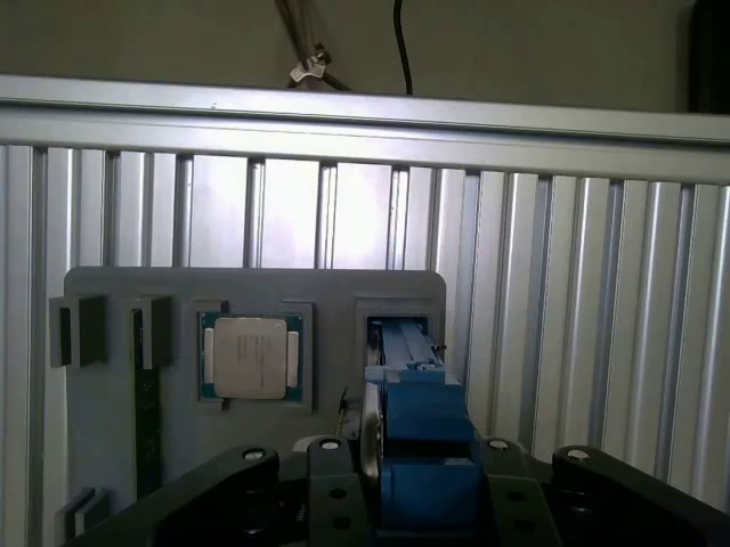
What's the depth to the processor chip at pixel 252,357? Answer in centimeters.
22.7
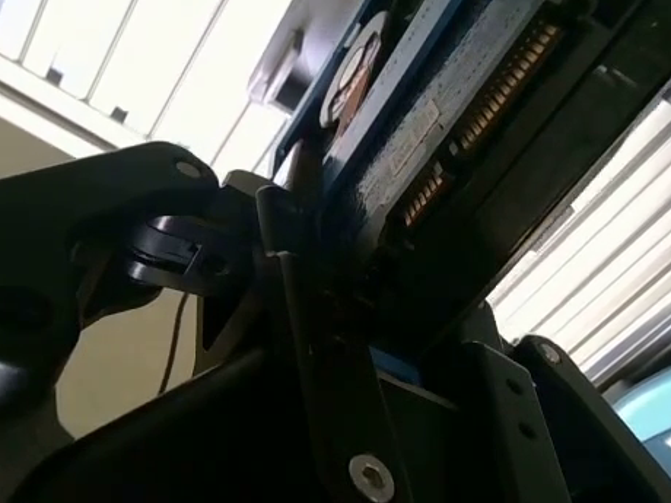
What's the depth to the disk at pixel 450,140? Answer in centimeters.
9.7
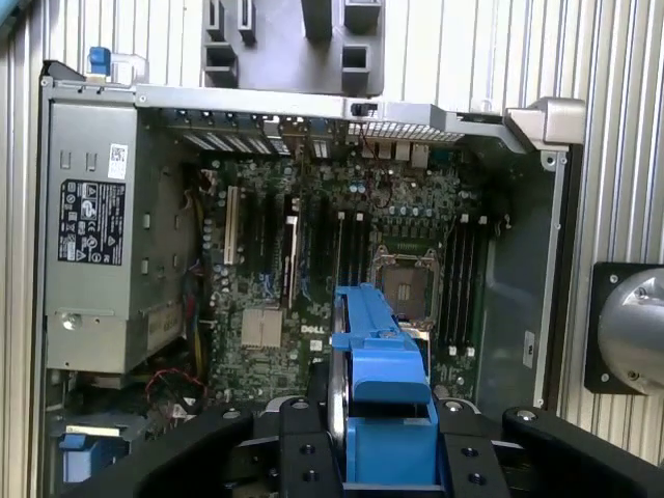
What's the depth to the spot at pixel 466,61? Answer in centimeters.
46.9
